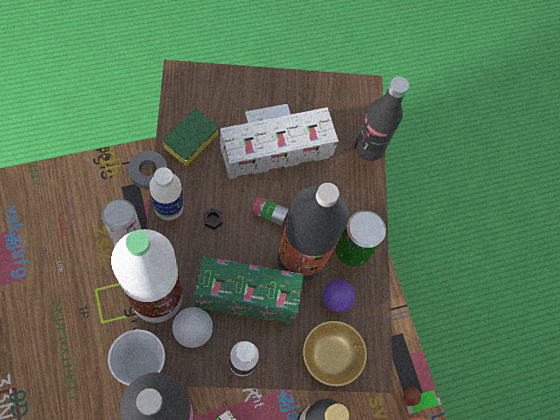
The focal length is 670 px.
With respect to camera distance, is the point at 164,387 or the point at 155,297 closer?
the point at 164,387

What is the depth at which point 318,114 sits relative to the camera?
123.4 centimetres

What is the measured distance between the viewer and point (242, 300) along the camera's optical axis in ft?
3.51

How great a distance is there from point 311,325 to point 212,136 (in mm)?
396

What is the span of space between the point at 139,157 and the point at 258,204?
237 millimetres

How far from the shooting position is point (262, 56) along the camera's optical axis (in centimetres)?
225.7

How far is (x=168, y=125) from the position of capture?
50.34 inches

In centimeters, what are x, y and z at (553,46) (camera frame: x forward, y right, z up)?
(238.2, 97.9, 58.4)

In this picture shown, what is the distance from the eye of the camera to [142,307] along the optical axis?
1.04m

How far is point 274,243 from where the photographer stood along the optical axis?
121.4cm

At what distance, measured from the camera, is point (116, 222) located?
1.06m

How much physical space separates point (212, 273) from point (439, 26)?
1636 millimetres

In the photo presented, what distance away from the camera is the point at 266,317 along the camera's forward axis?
3.757 feet

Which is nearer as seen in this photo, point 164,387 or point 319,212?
point 164,387

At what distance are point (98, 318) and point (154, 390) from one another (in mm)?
368

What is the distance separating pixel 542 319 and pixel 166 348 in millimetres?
1328

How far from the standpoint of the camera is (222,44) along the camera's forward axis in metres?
2.26

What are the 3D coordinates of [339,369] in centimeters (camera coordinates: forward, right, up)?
(114.0, 10.1, -27.3)

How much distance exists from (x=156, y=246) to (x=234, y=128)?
1.212 feet

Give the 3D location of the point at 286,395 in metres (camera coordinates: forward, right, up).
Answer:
(1.121, 0.011, -0.311)
